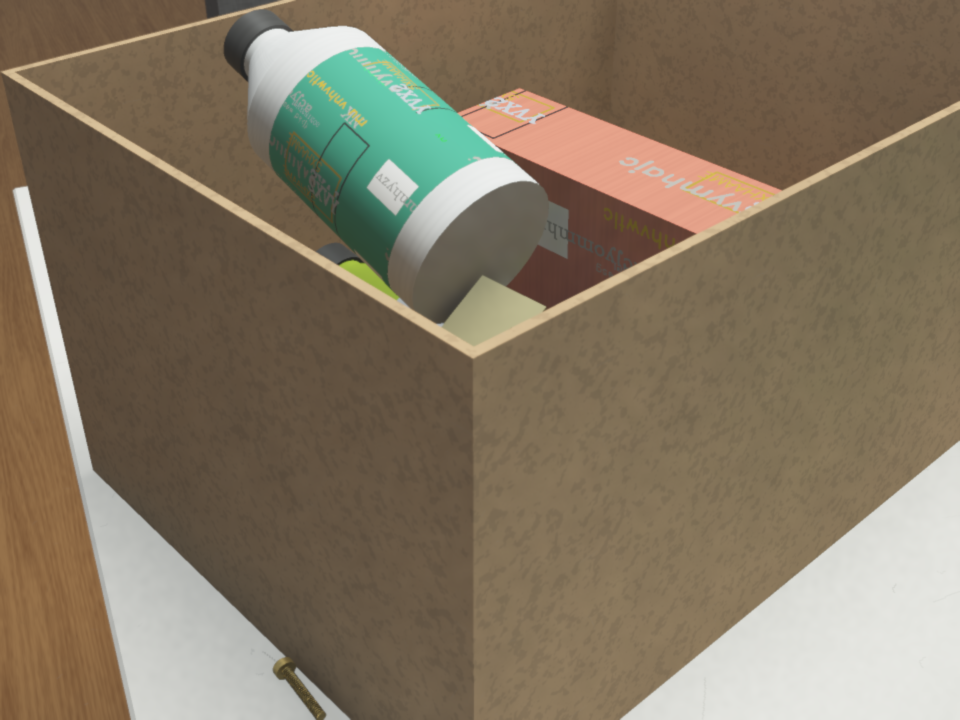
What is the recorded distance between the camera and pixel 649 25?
751mm

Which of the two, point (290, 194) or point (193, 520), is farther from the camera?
point (290, 194)

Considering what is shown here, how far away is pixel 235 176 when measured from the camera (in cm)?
61.6

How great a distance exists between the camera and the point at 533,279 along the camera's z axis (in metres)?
0.625

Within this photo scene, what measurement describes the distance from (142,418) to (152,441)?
0.012m

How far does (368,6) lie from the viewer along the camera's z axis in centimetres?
62.9

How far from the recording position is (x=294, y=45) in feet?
1.564

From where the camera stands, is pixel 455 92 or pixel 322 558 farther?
pixel 455 92

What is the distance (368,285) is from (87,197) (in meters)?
0.189

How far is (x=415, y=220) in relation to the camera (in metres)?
0.437

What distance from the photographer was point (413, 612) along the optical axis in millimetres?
418

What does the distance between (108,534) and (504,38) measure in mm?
359

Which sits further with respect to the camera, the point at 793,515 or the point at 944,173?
the point at 793,515

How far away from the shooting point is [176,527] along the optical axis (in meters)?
0.571

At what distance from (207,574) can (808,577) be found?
28.5 centimetres

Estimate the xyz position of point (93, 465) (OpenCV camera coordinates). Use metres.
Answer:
(-0.204, 0.056, 0.632)

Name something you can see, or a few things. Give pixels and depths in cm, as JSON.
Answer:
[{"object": "bolt", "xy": [296, 684], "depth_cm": 50.7}]

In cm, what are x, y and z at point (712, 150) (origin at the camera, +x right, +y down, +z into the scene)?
(14.6, -13.2, 75.2)
